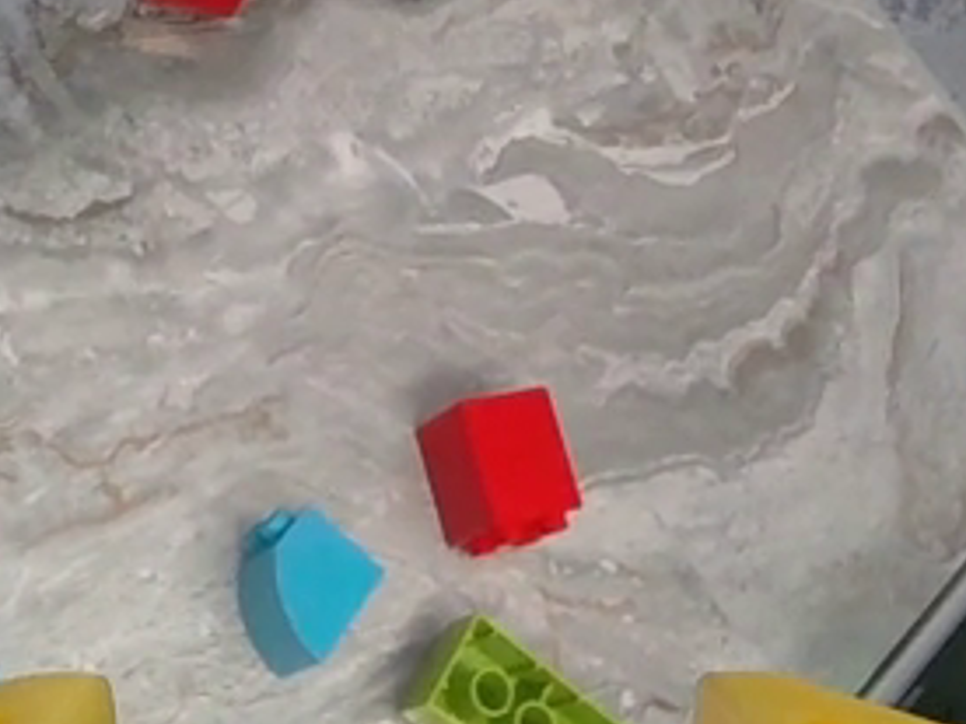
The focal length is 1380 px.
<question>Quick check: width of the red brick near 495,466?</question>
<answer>1.7 inches</answer>
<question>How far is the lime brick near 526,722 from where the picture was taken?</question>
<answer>15.5 inches</answer>
